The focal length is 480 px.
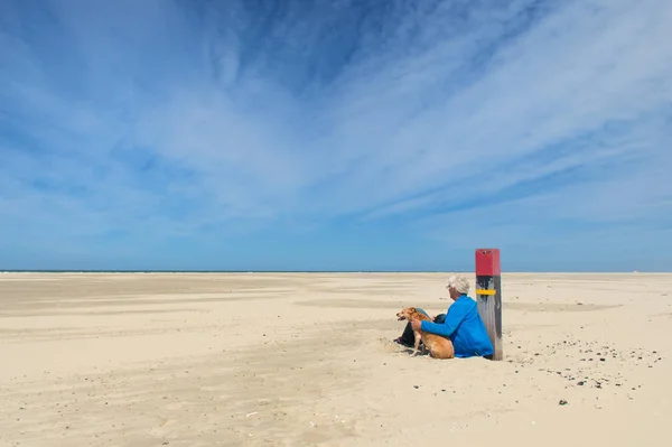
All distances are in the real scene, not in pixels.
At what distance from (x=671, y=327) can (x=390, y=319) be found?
7.31 metres

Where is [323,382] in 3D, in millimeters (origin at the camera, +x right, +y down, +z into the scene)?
(-194, 2390, 7152)

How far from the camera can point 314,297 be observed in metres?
25.5

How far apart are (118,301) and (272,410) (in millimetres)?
18680

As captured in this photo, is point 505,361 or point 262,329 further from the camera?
point 262,329

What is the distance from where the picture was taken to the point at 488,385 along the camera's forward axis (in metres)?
6.48

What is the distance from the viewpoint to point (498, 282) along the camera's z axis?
8.45 meters

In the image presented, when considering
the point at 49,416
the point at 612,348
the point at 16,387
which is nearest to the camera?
the point at 49,416

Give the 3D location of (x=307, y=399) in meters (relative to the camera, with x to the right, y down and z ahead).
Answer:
(-0.38, 2.31, 6.26)

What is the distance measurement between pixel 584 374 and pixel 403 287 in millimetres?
29144

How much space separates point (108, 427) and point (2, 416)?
1.56 metres

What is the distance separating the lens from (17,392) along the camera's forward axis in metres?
6.84

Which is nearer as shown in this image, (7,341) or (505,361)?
(505,361)

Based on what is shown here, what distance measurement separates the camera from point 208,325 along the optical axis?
13.8 metres

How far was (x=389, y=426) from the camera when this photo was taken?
5.09 m

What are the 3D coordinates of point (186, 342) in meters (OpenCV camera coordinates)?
(-3.43, 2.72, 10.92)

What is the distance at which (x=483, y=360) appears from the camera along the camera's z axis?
26.5 feet

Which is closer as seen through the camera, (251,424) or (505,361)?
(251,424)

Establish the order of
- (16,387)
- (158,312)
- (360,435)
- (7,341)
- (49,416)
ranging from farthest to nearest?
(158,312) > (7,341) > (16,387) > (49,416) > (360,435)

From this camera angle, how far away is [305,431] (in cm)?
502

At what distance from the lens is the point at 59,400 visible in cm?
639

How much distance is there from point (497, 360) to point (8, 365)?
869cm

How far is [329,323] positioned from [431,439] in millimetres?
9887
